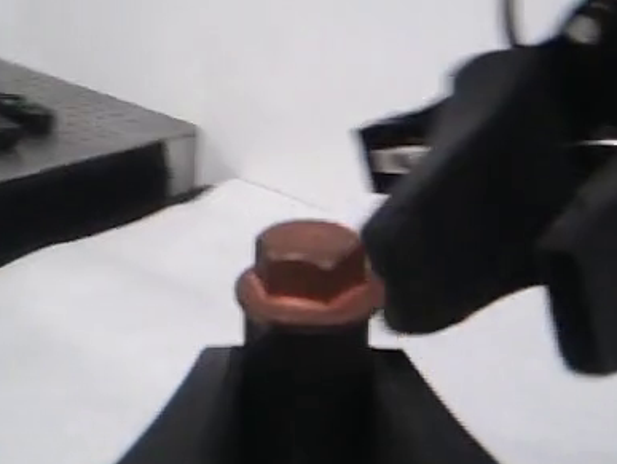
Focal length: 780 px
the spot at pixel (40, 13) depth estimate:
0.986 metres
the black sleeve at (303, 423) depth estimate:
0.106 metres
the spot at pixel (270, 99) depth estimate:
0.866 metres
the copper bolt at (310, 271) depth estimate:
0.100 metres
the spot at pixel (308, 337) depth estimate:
0.100 metres
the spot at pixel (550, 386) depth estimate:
0.650 metres
